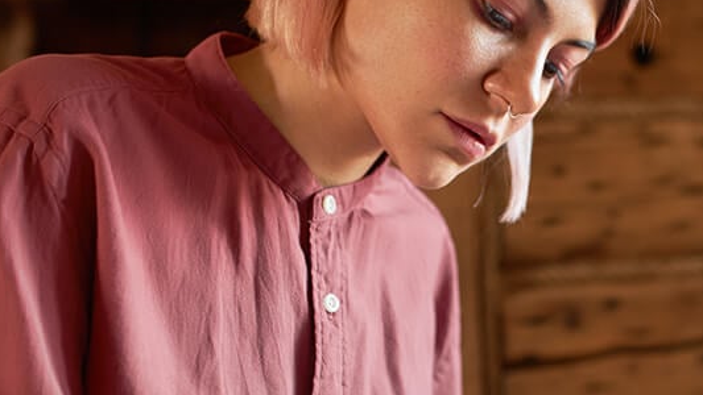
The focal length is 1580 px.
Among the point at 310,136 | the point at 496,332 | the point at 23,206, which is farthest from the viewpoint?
the point at 496,332

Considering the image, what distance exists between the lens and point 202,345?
3.98 ft

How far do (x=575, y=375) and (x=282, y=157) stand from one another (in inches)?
55.8

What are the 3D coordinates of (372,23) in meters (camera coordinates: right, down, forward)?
(0.02, -0.14, 1.31)

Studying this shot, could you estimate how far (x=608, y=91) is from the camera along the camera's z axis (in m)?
2.66

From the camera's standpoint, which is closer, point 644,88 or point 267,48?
point 267,48

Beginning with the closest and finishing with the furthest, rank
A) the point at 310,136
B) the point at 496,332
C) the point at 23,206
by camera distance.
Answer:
the point at 23,206 → the point at 310,136 → the point at 496,332

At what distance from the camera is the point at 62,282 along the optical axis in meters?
1.13

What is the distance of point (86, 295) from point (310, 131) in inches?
11.2

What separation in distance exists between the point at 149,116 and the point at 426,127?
22cm

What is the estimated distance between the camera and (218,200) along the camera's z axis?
1267mm

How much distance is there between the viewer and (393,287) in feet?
4.85

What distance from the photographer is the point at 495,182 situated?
2.55m

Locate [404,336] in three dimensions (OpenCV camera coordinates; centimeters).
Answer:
(5, 13, 147)

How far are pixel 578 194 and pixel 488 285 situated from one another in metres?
0.22

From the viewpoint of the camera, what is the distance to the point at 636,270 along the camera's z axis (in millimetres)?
2661

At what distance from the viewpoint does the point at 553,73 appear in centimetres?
133

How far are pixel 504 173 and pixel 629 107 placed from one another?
0.98 m

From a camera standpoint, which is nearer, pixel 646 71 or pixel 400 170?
pixel 400 170

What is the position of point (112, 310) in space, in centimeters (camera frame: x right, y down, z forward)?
(-17, 8, 114)

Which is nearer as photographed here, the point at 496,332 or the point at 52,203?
the point at 52,203

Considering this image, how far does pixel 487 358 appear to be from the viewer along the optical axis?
8.53 feet

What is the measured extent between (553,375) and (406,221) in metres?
1.17
